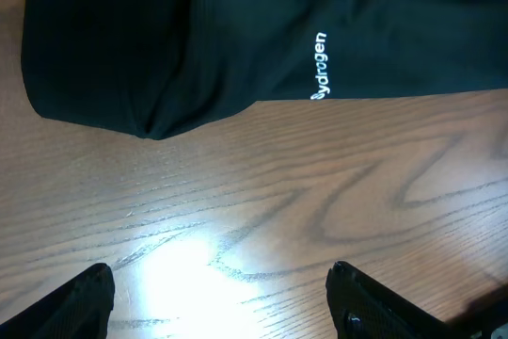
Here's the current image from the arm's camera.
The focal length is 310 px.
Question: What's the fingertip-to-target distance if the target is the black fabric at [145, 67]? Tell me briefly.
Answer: About 166 mm straight-line.

